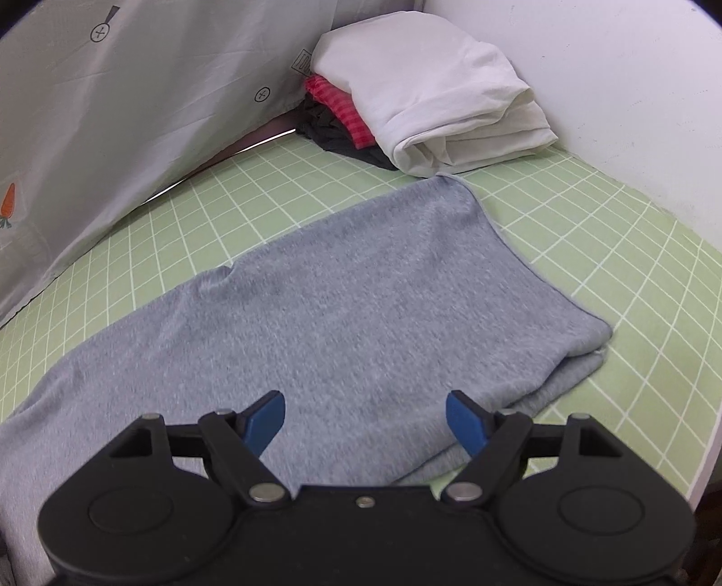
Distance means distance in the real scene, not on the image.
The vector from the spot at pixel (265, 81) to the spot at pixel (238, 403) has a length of 44.9 centimeters.
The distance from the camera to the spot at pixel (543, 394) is 18.5 centimeters.
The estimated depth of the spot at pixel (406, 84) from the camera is 34.4 centimeters.
